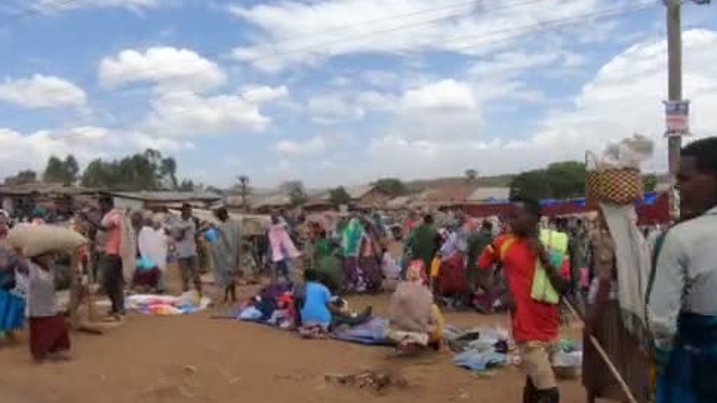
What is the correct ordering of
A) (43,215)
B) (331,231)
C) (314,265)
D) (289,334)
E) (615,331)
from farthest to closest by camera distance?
(43,215) > (331,231) > (314,265) > (289,334) > (615,331)

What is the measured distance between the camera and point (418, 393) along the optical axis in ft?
21.4

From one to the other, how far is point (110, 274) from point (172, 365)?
2.99m

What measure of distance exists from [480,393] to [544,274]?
233cm

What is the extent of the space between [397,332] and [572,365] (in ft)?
6.50

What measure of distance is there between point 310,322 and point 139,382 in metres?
3.04

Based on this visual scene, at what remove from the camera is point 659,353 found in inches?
105

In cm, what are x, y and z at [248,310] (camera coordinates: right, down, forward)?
(-161, 159, 1080)

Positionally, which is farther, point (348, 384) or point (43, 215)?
point (43, 215)

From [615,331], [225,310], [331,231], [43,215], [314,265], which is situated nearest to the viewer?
[615,331]

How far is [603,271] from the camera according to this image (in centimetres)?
482

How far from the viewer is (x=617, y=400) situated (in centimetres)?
563

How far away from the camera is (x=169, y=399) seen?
614cm

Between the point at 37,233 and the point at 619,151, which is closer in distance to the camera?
the point at 619,151

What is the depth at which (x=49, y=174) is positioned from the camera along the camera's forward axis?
70.8 metres

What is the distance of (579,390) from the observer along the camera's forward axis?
6594 mm

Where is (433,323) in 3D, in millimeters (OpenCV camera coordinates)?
(845, 1380, 8285)

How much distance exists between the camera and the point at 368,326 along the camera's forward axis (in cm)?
949

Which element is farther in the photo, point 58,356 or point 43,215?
point 43,215

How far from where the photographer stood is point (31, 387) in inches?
260

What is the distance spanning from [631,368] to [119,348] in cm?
539

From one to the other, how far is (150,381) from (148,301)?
202 inches

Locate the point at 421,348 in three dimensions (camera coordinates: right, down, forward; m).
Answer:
(0.71, 1.66, 8.26)
